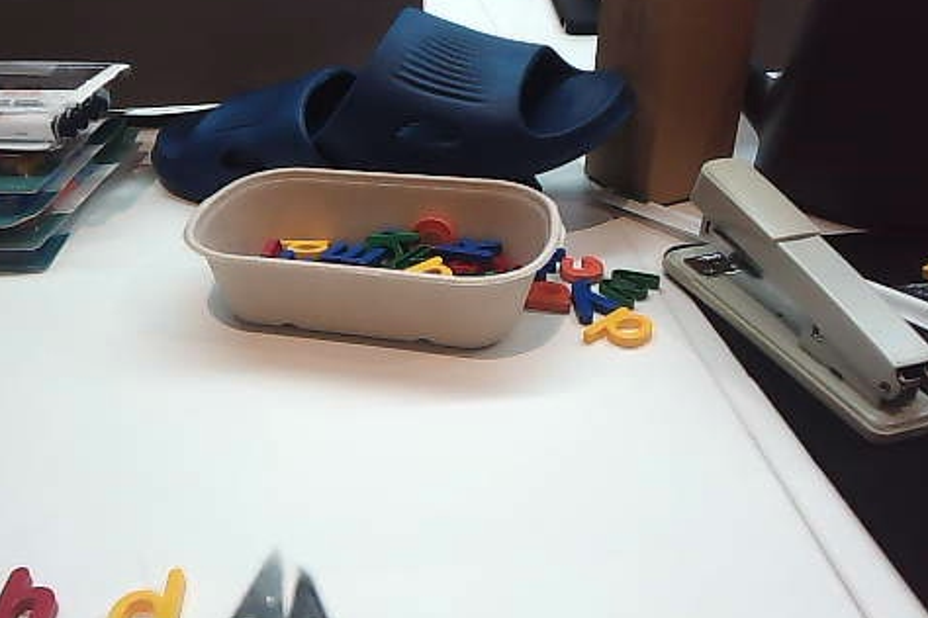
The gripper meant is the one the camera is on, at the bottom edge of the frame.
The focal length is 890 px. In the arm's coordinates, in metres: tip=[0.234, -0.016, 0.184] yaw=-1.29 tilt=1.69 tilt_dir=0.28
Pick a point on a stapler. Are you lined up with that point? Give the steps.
Stapler: pixel (762, 266)
Where the gripper would land if it went straight down: below the image
Gap right in the image ≈ 0.182 m
Gap up in the image ≈ 0.313 m
Image right, in the arm's axes = (cos(yaw), sin(yaw)) = (cos(-1.29), sin(-1.29)) = (0.277, -0.961)
Image up, in the arm's axes = (-sin(yaw), cos(yaw)) = (0.961, 0.277)
Move = gap right * image right + gap up * image up = 0.182 * (0.277, -0.961) + 0.313 * (0.961, 0.277) = (0.351, -0.088) m
New position = tip + move = (0.234, -0.016) + (0.351, -0.088) = (0.585, -0.104) m
Length of the move = sqrt(0.351^2 + (-0.088)^2) = 0.362 m
Lined up (within 0.02 m)? 0.362 >= 0.02, so no
